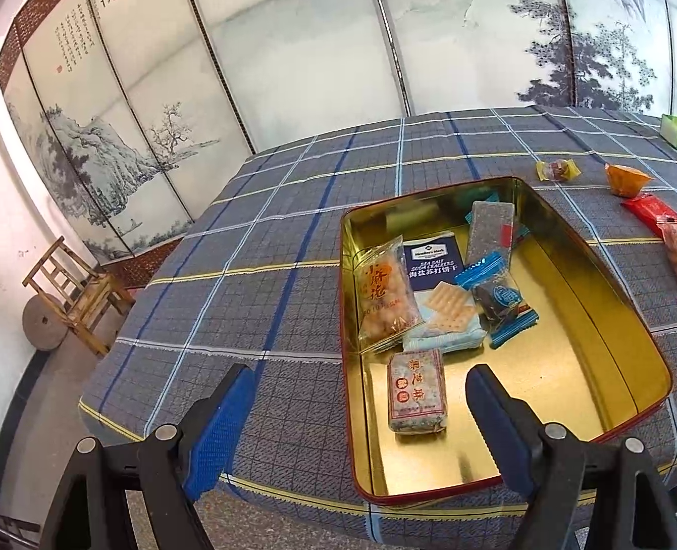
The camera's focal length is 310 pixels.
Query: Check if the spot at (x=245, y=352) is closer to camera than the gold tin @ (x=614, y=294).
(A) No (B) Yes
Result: A
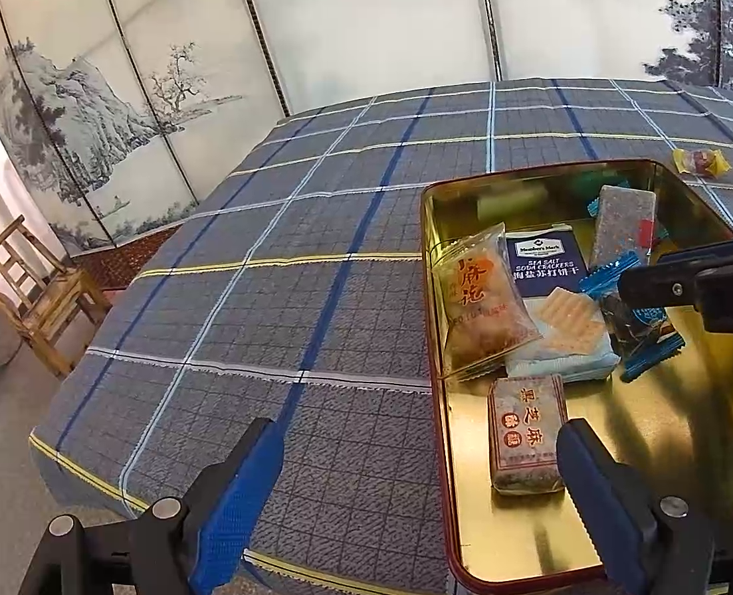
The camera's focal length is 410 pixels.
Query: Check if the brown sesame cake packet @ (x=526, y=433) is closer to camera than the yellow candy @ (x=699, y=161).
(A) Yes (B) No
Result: A
